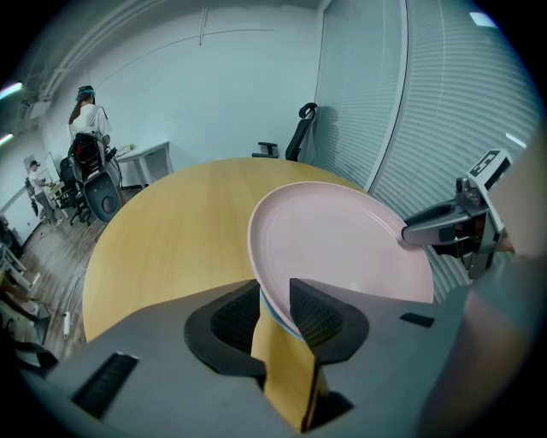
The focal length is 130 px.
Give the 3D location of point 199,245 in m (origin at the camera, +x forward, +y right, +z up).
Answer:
(0.239, -0.148, -0.056)

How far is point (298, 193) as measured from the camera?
0.186 meters

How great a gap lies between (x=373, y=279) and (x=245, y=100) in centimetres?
191.0

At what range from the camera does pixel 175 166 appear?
164.3 cm

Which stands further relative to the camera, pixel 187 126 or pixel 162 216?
pixel 187 126

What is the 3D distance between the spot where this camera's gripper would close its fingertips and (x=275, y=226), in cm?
6.1

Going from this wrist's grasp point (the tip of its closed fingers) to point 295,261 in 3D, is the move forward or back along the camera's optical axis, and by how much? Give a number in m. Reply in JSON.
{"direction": "forward", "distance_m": 0.028}

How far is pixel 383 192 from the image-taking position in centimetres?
48.7

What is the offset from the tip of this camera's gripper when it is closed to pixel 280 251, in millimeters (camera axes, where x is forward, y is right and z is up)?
(30, 1, 16)

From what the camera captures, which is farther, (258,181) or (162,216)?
(258,181)

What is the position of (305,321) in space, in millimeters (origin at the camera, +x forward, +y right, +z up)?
(71, 22, -69)

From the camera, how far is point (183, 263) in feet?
0.672

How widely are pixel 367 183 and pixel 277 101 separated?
1477mm

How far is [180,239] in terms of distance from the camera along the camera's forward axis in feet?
0.796

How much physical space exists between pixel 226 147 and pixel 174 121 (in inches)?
32.92

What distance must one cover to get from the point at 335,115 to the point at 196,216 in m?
1.197

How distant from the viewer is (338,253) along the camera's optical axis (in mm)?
149

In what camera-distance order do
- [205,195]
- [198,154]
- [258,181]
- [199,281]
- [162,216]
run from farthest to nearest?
[198,154]
[258,181]
[205,195]
[162,216]
[199,281]

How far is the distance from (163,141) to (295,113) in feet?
6.135

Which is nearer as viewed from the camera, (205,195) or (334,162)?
(205,195)

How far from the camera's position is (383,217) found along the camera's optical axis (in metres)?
0.170

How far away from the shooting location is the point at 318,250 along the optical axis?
0.489ft

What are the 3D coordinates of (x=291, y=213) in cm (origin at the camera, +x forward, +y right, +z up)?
(16.7, 2.4, 0.5)

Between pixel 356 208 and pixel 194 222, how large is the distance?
340 mm

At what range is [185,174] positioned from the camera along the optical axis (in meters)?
0.500

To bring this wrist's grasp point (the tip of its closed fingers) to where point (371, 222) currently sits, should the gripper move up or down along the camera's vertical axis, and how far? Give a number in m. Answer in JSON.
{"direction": "up", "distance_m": 0.045}

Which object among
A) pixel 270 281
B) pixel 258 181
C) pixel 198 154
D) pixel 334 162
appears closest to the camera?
pixel 270 281
